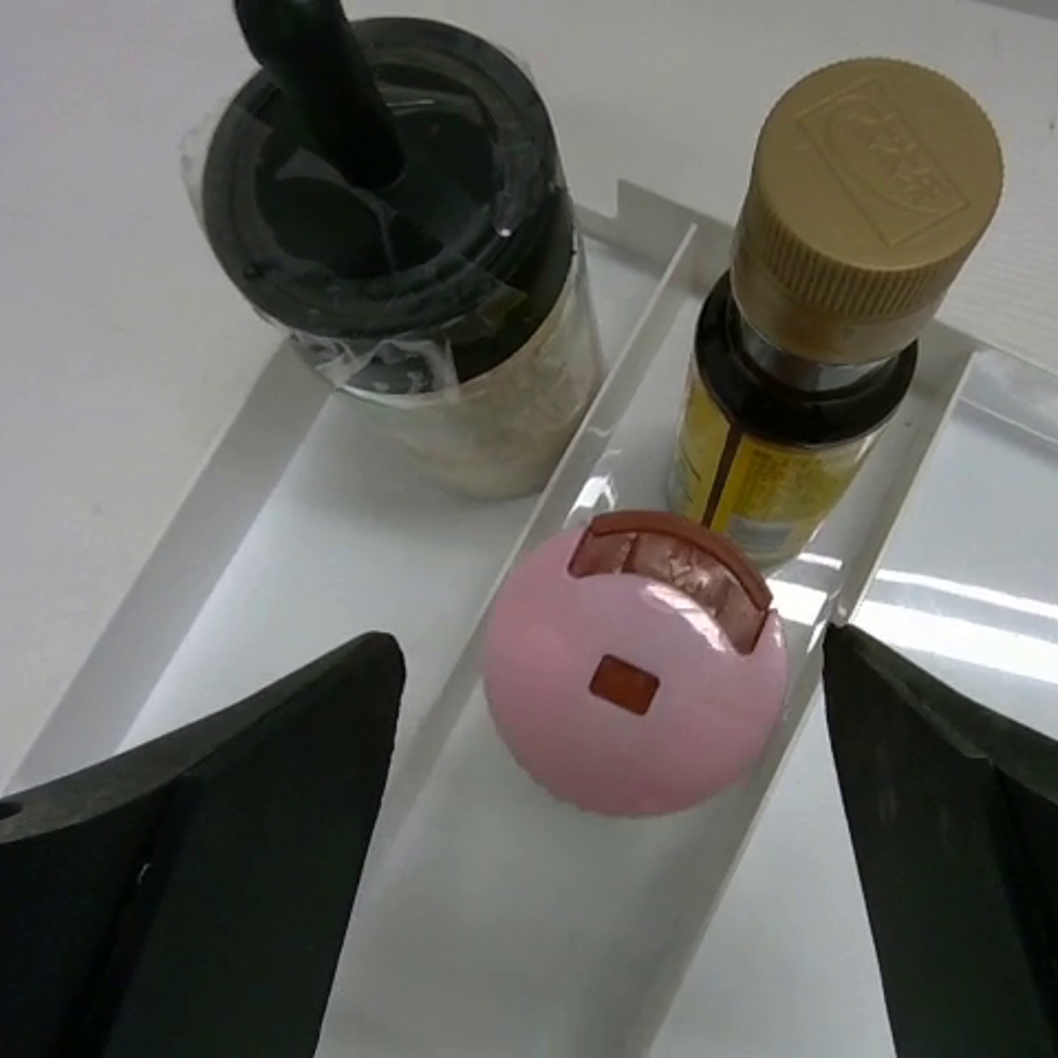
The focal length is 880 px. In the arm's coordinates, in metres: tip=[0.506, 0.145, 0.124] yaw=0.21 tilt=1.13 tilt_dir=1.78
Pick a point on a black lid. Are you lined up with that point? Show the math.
Black lid: pixel (457, 252)
Spot straight below the gripper: (610, 647)
Gap right in the picture ≈ -0.023 m
Gap up in the picture ≈ 0.060 m
Picture right, in the arm's axes = (cos(yaw), sin(yaw)) = (cos(0.21), sin(0.21)) = (0.978, 0.208)
Picture up, in the arm's axes = (-sin(yaw), cos(yaw)) = (-0.208, 0.978)
Move = gap right × picture right + gap up × picture up = -0.023 × (0.978, 0.208) + 0.060 × (-0.208, 0.978) = (-0.035, 0.054) m
Goal = tip + move = (0.506, 0.145) + (-0.035, 0.054) = (0.471, 0.199) m
Distance to move = √((-0.035)² + 0.054²) = 0.064 m
Lined up (within 0.02 m)? 0.064 ≥ 0.02, so no
